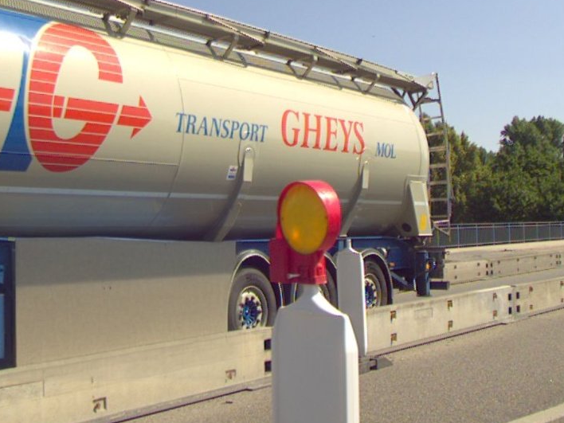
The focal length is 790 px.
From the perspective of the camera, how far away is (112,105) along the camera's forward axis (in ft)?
24.0

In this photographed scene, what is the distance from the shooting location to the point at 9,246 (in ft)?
23.0

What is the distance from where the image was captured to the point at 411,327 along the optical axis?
31.8ft

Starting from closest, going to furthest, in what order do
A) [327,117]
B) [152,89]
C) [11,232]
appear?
1. [11,232]
2. [152,89]
3. [327,117]

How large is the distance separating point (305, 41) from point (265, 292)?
322cm

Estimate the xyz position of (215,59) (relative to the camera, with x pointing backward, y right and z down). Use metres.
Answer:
(-8.96, -0.77, -1.67)

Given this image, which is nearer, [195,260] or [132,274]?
[132,274]

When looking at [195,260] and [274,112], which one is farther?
[274,112]

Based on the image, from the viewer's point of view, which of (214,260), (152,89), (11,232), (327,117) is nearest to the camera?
(11,232)

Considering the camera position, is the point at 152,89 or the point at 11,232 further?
the point at 152,89

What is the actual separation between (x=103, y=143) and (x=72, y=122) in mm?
436

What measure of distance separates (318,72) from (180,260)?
403 cm

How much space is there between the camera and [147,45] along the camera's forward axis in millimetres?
8066

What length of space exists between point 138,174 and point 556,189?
61440 mm

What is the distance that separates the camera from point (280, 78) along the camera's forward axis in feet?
32.3

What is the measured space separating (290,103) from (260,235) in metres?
1.75

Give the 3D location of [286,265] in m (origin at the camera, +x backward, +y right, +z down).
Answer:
(-9.43, 0.03, 0.62)

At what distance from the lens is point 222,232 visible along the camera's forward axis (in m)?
9.45

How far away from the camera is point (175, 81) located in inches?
319

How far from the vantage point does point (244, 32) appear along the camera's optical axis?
30.4 ft

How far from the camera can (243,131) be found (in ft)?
29.1

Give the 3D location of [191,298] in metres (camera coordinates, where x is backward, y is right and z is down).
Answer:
(-8.10, -0.94, 0.86)

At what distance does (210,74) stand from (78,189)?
2.14m
